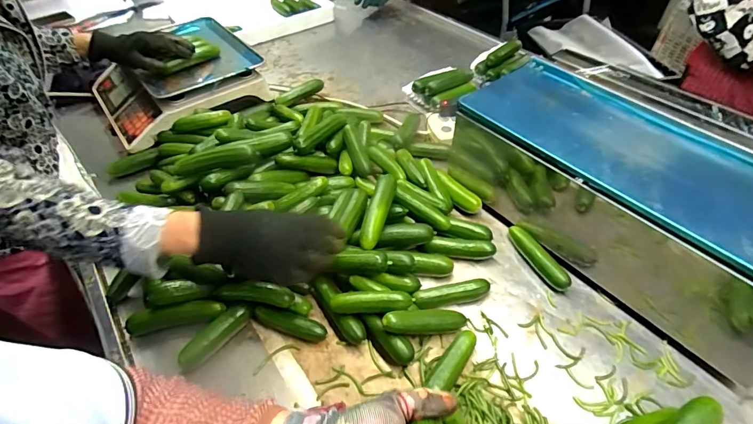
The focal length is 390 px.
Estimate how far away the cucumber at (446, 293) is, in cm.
55.3
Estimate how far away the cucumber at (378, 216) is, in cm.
58.3
